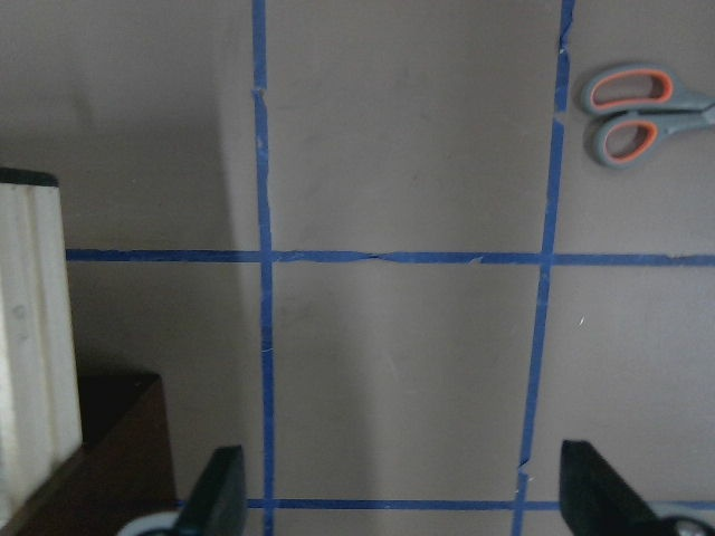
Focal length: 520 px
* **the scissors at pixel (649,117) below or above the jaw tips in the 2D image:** above
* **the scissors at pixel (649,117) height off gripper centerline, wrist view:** up: 15 centimetres
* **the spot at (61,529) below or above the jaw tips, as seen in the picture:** below
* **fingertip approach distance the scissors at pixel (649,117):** 26 centimetres
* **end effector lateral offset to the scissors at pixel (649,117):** right: 21 centimetres
